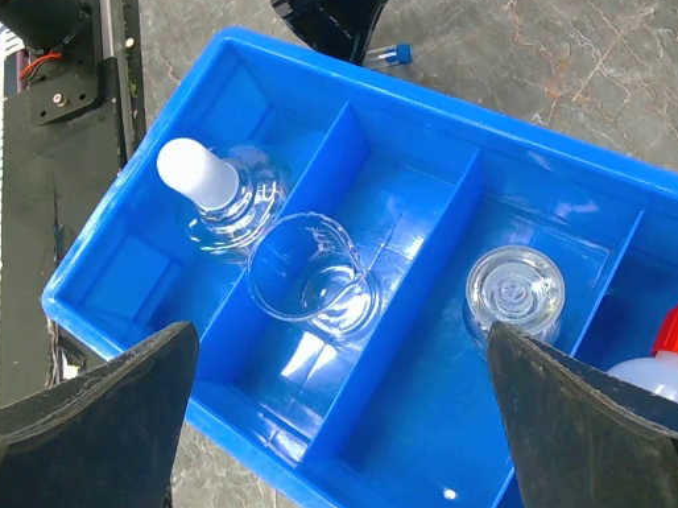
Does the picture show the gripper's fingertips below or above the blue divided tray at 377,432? above
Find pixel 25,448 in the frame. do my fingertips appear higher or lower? higher
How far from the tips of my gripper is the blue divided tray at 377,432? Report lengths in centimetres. 16.2
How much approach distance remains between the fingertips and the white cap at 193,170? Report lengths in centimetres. 12.7
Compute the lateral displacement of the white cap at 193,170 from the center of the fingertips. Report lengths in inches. left: 3.0
